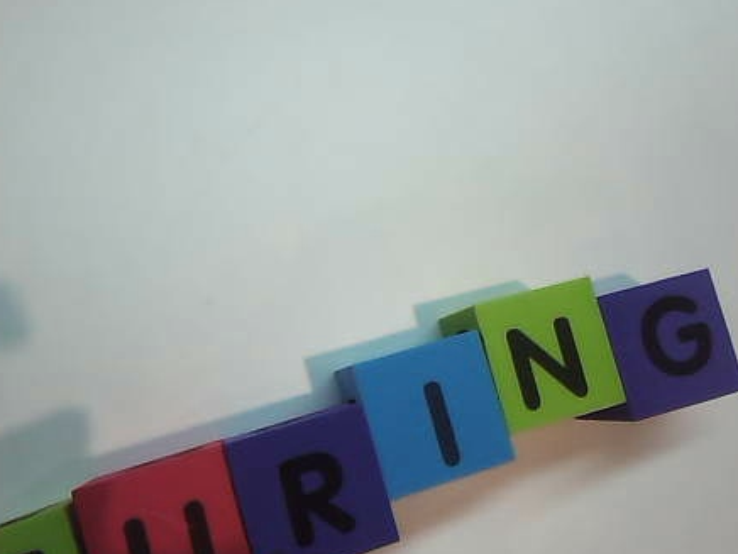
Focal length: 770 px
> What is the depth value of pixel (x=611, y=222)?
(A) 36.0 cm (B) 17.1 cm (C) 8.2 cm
(A)
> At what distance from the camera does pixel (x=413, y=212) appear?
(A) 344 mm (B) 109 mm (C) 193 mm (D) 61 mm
(A)
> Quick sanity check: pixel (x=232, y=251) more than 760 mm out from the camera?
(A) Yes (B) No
(B)
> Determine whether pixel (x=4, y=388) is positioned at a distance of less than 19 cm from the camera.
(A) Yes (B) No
(B)
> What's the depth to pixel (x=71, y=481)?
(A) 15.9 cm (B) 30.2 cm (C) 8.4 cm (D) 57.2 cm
(B)
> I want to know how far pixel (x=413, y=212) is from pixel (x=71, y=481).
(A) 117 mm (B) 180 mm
(B)
